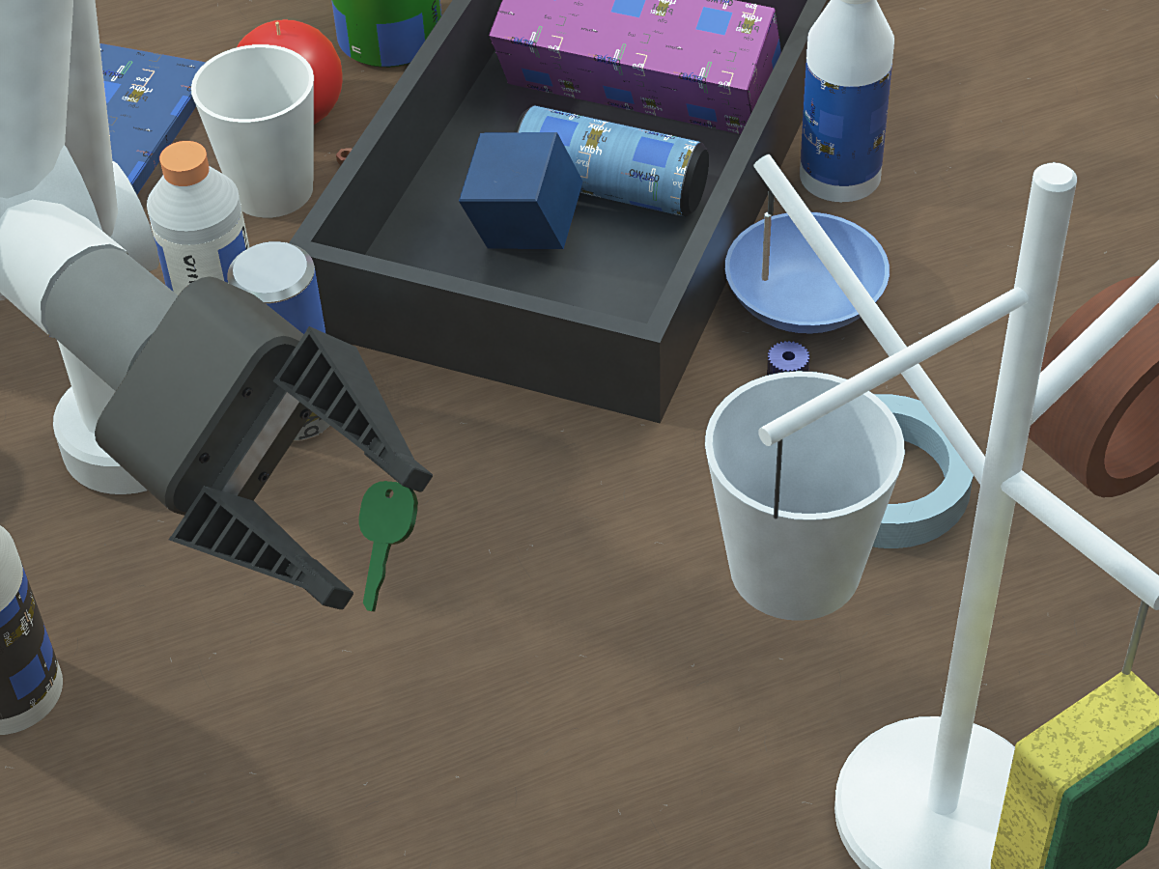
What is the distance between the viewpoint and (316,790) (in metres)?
1.193

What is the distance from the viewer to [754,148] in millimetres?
1436

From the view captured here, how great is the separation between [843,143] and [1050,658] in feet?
1.359

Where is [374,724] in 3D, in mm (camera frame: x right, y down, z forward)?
(-119, 168, 1221)

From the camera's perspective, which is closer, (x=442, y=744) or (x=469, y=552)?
(x=442, y=744)

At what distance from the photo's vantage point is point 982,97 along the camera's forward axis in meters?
1.579

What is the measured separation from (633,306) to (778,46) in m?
0.251

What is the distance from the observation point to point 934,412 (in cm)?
96.8

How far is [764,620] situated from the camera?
1.262 metres

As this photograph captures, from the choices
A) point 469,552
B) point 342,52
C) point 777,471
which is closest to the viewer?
point 777,471

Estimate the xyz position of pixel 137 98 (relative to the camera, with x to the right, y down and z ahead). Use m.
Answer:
(-0.332, -0.252, 1.587)

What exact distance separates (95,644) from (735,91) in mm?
590

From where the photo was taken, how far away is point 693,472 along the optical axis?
134.2 centimetres

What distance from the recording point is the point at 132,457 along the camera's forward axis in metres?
0.916

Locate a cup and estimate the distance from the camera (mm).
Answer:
(264, 144), 1452 mm

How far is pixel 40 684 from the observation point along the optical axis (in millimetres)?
1214

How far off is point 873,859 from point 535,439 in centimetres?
37.1

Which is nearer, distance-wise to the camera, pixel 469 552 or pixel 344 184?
pixel 469 552
